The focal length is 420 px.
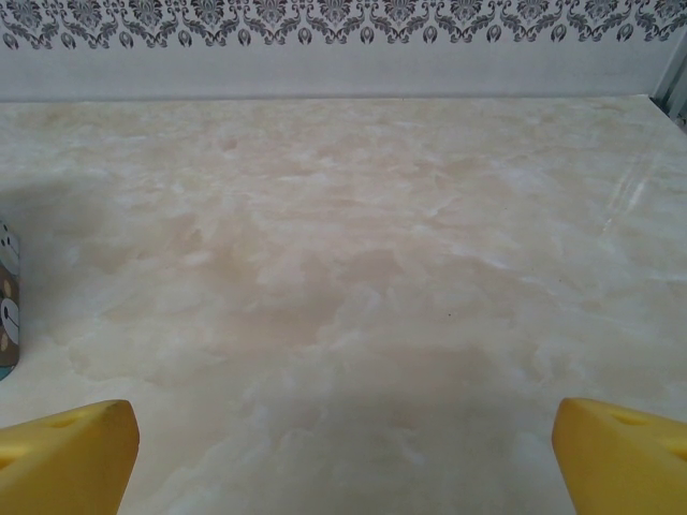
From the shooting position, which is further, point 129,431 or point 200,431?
point 200,431

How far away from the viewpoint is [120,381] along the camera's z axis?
198 millimetres

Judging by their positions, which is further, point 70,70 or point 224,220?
point 70,70

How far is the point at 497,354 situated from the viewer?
0.202m

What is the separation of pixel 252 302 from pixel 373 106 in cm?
23.8

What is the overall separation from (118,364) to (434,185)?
0.224 metres

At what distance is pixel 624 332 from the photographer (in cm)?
20.9

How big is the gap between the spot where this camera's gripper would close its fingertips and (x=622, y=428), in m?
0.053

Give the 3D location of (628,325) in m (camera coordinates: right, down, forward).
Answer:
(0.144, 0.032, 0.211)

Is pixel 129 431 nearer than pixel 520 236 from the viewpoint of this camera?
Yes

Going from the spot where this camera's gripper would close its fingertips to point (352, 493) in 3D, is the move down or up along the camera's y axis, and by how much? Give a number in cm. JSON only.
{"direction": "down", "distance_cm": 5.4}

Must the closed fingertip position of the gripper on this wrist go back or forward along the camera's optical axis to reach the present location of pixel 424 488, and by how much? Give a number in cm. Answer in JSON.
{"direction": "forward", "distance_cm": 6.8}

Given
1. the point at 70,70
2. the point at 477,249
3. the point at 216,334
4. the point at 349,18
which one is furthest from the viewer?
the point at 70,70

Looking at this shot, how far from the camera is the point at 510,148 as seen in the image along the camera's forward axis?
13.02 inches

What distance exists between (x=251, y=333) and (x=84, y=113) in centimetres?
32.1

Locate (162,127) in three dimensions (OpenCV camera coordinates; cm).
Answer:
(-16.0, -11.9, 37.1)

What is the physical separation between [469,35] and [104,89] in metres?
0.381

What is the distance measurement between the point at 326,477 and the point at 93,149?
325mm

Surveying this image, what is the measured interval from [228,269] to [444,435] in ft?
0.483

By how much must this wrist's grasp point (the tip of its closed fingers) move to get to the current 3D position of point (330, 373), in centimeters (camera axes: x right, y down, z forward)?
(-0.7, 1.7, 10.4)

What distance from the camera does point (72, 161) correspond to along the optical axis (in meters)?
0.337

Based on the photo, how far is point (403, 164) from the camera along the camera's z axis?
1.044ft

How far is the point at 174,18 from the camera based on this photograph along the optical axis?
0.400m

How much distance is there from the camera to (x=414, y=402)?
0.187 metres

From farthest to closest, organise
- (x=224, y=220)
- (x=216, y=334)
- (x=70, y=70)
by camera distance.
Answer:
(x=70, y=70) > (x=224, y=220) > (x=216, y=334)

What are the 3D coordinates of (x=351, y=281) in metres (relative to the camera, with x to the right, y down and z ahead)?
(0.004, 0.011, 0.238)

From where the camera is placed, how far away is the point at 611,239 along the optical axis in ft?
0.838
